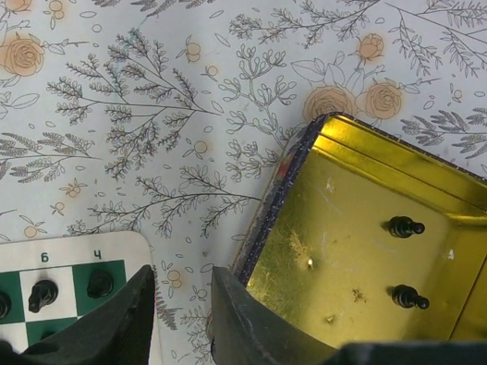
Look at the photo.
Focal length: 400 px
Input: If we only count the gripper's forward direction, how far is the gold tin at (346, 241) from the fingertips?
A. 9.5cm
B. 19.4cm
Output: A
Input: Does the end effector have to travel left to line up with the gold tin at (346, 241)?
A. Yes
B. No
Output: B
